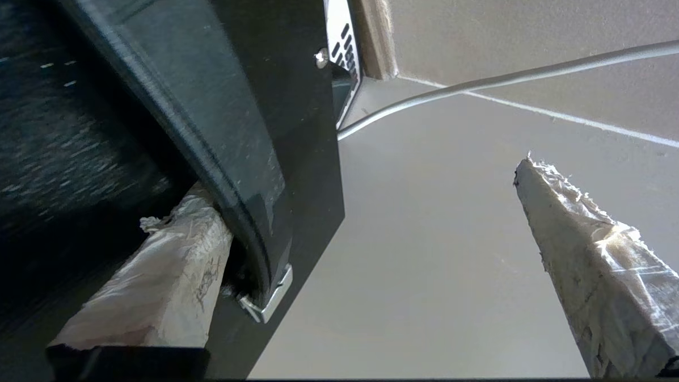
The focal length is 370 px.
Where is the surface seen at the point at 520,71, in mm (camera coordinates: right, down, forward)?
(205, -135, 406)

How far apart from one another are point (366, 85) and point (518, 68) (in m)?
0.196

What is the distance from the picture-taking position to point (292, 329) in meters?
0.441

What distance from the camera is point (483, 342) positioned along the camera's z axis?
0.383 metres

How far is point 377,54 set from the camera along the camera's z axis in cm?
48.7

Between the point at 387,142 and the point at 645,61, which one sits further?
the point at 387,142

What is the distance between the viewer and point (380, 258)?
0.438 m

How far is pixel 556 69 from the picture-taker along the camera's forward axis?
0.378 meters

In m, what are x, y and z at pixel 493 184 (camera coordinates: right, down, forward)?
(0.183, -0.007, 0.426)

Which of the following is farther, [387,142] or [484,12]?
[387,142]

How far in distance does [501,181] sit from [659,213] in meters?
0.160

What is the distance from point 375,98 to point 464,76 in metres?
0.118

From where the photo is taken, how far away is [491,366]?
0.375 m

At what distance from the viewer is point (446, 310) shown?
402 millimetres

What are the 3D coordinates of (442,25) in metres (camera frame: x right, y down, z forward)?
(0.113, -0.180, 0.395)

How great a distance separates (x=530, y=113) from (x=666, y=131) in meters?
0.139

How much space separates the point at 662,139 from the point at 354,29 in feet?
1.211

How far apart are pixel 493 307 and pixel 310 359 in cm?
21.7

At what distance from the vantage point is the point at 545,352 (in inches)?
14.35

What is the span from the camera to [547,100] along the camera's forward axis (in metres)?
0.424
